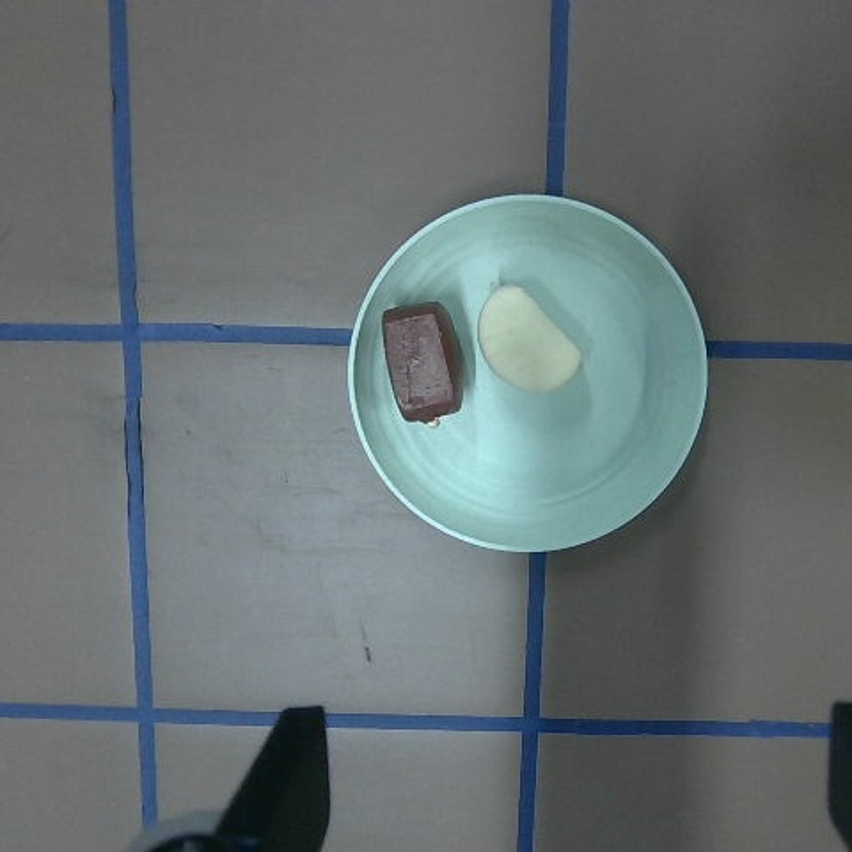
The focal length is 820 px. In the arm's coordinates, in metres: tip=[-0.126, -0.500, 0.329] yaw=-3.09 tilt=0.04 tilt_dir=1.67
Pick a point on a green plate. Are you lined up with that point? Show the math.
Green plate: pixel (522, 471)
Spot straight below the gripper: (528, 443)
Error right in the image ≈ -0.004 m
Error up in the image ≈ -0.017 m
Image right, in the arm's axes = (cos(yaw), sin(yaw)) = (cos(-3.09), sin(-3.09)) = (-0.999, -0.052)
Image up, in the arm's axes = (-sin(yaw), cos(yaw)) = (0.052, -0.999)
Move = error right × image right + error up × image up = -0.004 × (-0.999, -0.052) + (-0.017) × (0.052, -0.999) = (0.003, 0.017) m
Goal = tip + move = (-0.126, -0.500) + (0.003, 0.017) = (-0.123, -0.483) m
Distance to move = √(0.003² + 0.017²) = 0.017 m
Lined up (within 0.02 m)? 0.017 < 0.02, so yes
